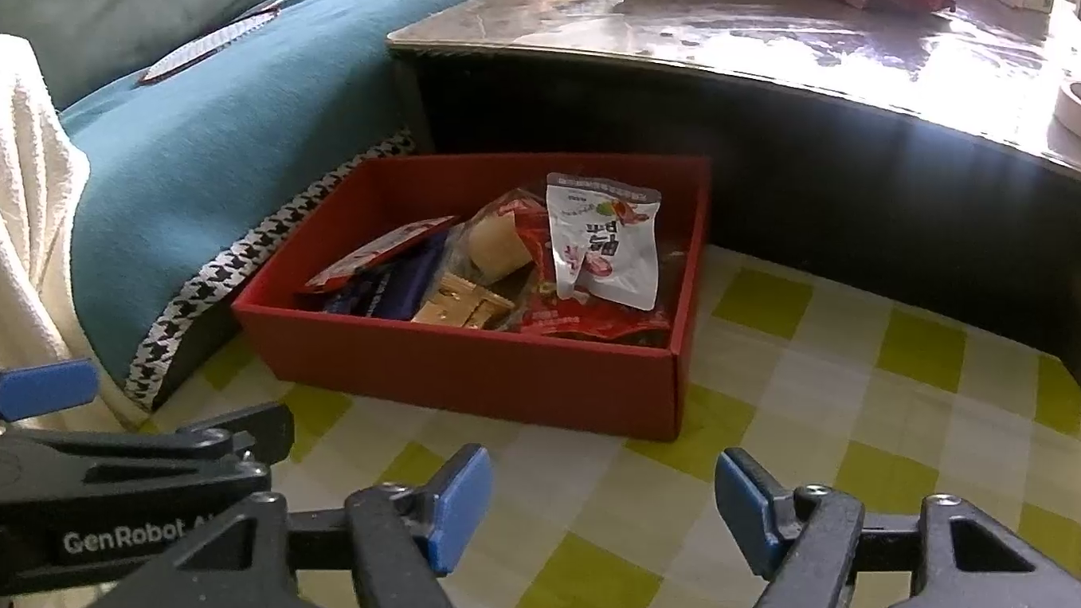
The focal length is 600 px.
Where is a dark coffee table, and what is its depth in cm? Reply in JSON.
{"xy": [836, 31], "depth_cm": 37.8}
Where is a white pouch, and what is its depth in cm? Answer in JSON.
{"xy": [605, 242], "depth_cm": 32.4}
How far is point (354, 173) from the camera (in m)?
0.42
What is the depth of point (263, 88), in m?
0.38
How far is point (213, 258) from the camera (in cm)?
32.9
